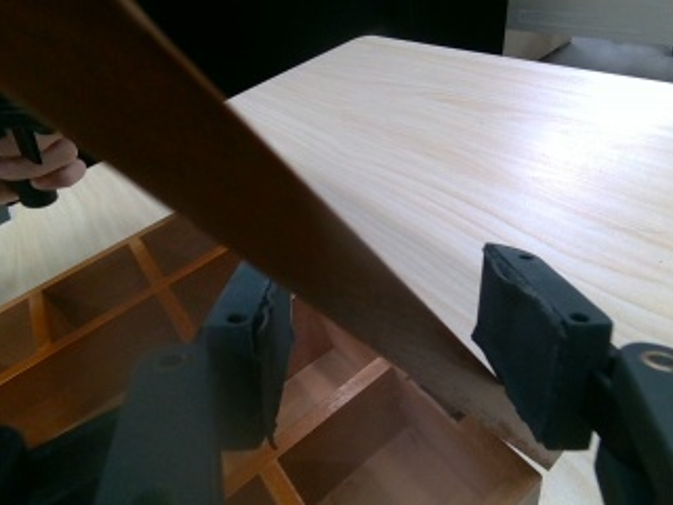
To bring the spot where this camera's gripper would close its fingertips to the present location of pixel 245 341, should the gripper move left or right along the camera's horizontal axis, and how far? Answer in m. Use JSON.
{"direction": "left", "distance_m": 0.025}

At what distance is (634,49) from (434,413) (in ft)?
8.017

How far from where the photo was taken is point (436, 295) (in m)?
0.271

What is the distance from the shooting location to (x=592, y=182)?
1.031 ft

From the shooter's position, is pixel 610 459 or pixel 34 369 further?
pixel 34 369

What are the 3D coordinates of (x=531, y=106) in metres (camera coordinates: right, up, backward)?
(0.178, 0.134, -0.413)

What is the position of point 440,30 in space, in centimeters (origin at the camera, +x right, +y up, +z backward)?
(26.4, 56.2, -114.7)

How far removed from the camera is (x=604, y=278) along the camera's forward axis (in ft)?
0.826

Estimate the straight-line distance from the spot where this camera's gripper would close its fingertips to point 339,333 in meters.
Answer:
0.145

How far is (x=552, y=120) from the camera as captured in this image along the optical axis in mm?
386

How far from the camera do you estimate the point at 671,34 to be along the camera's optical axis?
182.1cm

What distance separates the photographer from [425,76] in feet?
1.690

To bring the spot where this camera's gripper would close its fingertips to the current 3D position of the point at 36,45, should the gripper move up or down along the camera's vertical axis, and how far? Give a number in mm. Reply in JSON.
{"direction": "up", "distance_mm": 26}

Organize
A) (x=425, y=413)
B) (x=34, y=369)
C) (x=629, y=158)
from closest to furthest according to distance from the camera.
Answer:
(x=425, y=413)
(x=34, y=369)
(x=629, y=158)

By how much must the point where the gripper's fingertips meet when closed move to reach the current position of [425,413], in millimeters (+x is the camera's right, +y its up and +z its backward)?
(24, -58, -69)

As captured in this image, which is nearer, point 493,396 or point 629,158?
point 493,396

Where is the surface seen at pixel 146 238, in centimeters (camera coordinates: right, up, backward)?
(-12.4, 0.9, -30.1)

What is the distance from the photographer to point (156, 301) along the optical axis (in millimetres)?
253

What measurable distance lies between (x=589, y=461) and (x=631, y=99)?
0.327 m

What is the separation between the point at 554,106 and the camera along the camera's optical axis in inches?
15.88

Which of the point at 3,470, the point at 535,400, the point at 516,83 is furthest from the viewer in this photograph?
the point at 516,83

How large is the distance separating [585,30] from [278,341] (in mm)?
2447

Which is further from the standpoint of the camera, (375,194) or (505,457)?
(375,194)

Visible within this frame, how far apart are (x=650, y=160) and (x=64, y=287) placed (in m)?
0.403

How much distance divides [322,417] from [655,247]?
219 millimetres

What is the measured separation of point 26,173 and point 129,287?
0.099m

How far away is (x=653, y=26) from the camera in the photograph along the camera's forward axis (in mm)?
1841
